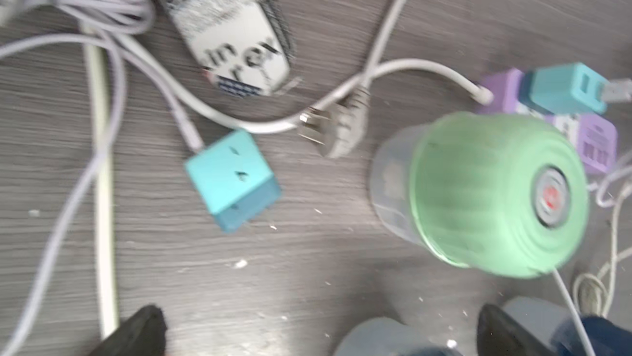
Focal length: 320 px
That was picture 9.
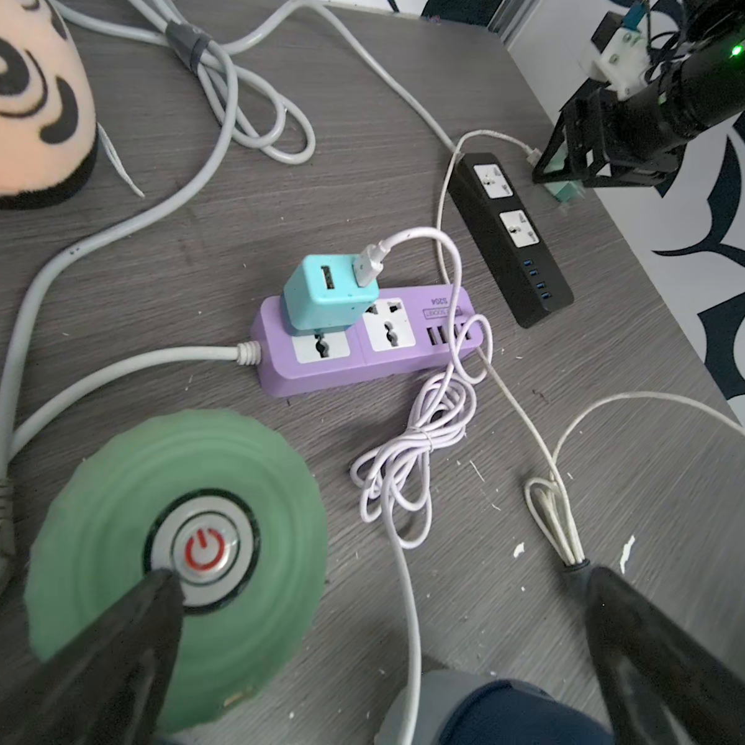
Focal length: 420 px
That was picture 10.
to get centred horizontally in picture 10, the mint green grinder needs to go right.
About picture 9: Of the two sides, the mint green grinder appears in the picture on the right.
